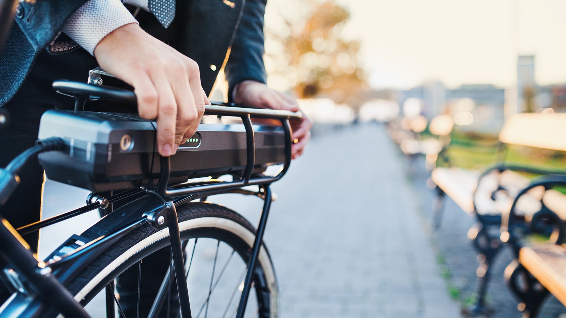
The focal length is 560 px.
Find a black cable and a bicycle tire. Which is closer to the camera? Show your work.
Black cable: pixel (33, 151), depth ≈ 57.6 cm
Bicycle tire: pixel (187, 228), depth ≈ 77.9 cm
Compare the depths: 57.6 < 77.9
Answer: black cable
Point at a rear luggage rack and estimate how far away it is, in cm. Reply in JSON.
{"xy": [210, 109], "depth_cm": 67.2}
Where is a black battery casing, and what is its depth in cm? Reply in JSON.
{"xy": [140, 152], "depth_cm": 62.9}
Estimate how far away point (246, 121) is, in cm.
75.5
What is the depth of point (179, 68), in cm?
60.8
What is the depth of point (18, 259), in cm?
55.0
